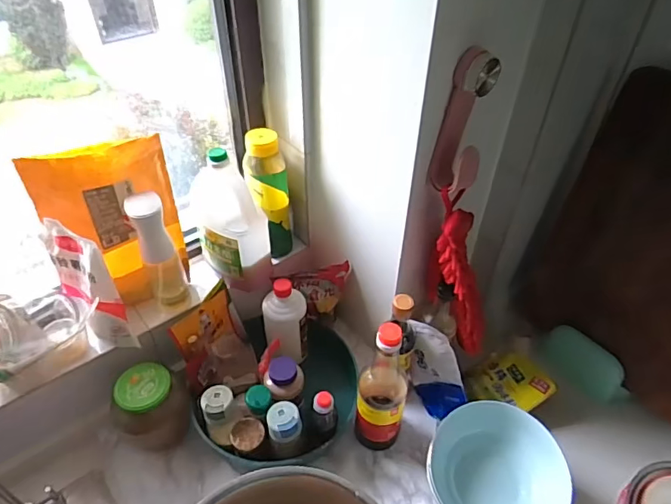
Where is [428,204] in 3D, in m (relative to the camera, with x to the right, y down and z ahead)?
(0.138, -0.070, 0.705)

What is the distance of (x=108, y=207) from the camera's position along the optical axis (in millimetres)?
709

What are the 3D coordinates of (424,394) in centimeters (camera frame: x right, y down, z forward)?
(16.4, 26.4, 88.1)

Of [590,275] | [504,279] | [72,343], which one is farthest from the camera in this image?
[504,279]

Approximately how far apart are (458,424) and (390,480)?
147 millimetres

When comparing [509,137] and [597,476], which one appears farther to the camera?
[597,476]

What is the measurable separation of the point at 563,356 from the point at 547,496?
322mm

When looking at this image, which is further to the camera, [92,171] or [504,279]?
[504,279]

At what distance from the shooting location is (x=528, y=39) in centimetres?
65.9

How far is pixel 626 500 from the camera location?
71.1 cm

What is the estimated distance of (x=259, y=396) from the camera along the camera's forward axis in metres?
0.732

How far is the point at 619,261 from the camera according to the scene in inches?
33.18

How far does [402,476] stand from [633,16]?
0.775 metres

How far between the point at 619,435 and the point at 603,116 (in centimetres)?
60.7

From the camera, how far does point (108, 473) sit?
786mm

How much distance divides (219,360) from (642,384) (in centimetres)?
78.5

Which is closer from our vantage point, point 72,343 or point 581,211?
point 72,343

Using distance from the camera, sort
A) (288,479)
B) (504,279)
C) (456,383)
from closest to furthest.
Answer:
(288,479)
(456,383)
(504,279)

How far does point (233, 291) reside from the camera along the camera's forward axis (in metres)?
0.869

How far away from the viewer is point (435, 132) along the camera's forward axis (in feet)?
2.019

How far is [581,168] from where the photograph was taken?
840 millimetres

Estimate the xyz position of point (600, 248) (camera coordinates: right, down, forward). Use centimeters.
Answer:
(48.0, -0.6, 86.2)

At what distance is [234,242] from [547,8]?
55.5cm
